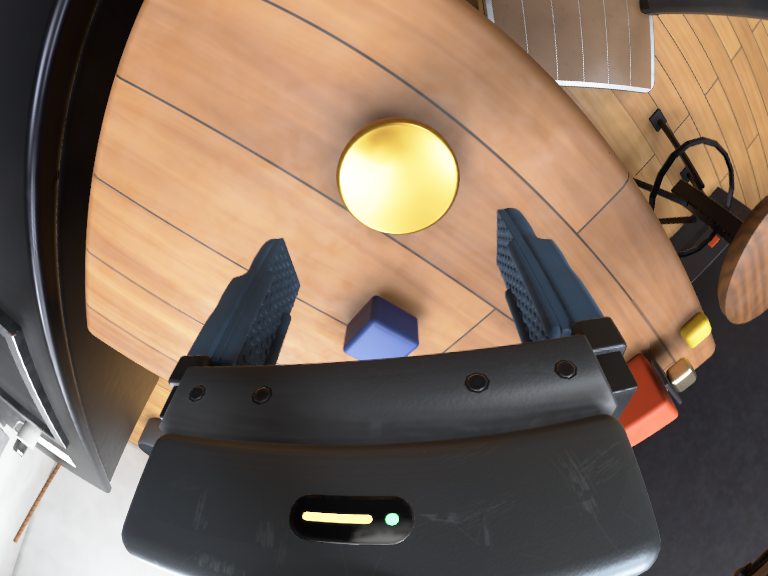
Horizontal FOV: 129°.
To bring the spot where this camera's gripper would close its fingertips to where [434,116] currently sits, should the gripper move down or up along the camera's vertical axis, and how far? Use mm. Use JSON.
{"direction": "up", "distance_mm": 119}

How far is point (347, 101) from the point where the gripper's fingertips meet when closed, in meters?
0.161

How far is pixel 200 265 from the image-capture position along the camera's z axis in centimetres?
34.2

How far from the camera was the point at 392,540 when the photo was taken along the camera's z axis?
38 millimetres

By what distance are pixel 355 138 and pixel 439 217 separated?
0.087 m

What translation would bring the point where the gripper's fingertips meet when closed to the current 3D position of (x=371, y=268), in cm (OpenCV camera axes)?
(-1.6, -0.2, 18.5)

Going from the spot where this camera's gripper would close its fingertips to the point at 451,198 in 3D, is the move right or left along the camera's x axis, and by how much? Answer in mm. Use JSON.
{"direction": "right", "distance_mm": 47}

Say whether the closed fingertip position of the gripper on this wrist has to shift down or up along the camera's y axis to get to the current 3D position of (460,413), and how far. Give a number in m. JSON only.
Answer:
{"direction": "down", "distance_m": 0.039}

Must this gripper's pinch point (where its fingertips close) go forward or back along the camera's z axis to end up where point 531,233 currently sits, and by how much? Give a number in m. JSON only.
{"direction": "back", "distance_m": 0.035}

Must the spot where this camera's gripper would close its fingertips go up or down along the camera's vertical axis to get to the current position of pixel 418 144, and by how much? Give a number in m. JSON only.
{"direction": "up", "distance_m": 0.082}

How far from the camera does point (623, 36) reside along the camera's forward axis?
0.643 meters

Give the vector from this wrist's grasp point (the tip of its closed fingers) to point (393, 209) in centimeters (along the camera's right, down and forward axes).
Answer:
(0.4, -4.2, 10.1)

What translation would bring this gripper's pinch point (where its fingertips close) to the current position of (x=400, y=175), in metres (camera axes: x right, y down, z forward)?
(0.008, -0.064, 0.085)

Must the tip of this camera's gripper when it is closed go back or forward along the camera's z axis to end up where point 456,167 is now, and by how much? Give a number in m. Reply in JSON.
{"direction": "forward", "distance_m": 0.079}

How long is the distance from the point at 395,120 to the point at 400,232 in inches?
3.45

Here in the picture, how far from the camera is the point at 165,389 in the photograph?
2.031 metres

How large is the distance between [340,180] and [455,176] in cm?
8.4

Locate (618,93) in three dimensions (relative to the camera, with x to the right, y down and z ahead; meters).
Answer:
(0.825, -0.684, 0.865)

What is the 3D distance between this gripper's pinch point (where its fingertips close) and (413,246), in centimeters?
17.1

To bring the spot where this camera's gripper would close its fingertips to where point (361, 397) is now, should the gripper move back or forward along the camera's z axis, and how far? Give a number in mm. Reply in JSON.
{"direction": "back", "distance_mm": 91}
